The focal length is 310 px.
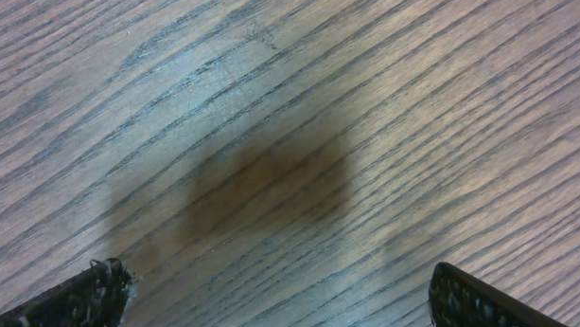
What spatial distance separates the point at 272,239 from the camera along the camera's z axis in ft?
0.429

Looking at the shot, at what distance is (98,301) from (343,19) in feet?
0.430

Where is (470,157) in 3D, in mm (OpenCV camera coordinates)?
(83, -3, 141)

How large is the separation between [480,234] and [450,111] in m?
0.059

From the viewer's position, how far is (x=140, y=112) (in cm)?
12.1

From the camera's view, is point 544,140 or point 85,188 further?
point 544,140

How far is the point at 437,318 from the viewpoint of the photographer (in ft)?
0.300

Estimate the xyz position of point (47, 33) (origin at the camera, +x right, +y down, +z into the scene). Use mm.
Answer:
(-93, -50, 114)

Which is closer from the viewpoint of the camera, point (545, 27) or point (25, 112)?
point (25, 112)

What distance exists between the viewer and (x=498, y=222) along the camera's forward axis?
145mm

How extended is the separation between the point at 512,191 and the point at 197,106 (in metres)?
0.148

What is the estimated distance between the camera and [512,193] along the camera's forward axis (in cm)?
14.5

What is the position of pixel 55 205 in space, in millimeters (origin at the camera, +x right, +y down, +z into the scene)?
(-93, 16, 118)

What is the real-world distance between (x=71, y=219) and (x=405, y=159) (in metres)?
0.141

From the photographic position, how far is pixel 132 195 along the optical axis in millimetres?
122

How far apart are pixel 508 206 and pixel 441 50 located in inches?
3.12

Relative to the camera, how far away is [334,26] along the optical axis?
0.129m

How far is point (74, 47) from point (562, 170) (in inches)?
8.72

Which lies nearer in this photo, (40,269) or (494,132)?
(40,269)

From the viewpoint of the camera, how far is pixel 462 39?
0.137 metres

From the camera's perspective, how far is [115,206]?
12.1cm
